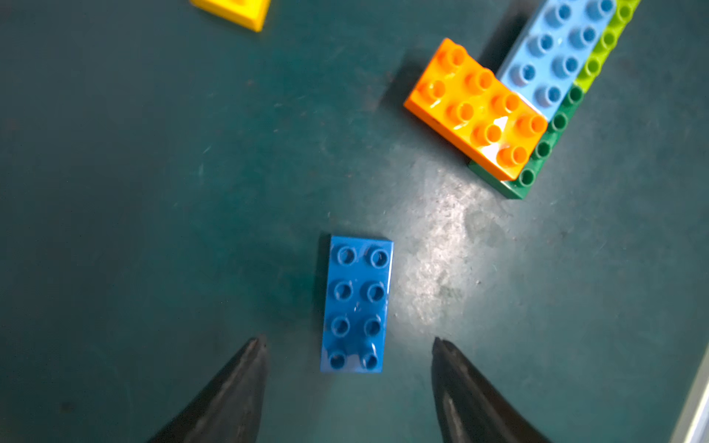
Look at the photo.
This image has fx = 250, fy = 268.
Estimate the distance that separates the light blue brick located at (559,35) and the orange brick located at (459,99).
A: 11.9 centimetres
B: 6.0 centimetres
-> B
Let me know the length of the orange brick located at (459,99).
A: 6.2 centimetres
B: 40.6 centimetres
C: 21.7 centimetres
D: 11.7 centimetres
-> A
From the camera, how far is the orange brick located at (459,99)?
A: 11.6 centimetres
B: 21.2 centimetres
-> A
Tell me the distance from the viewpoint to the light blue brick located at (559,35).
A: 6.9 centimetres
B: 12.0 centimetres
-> B
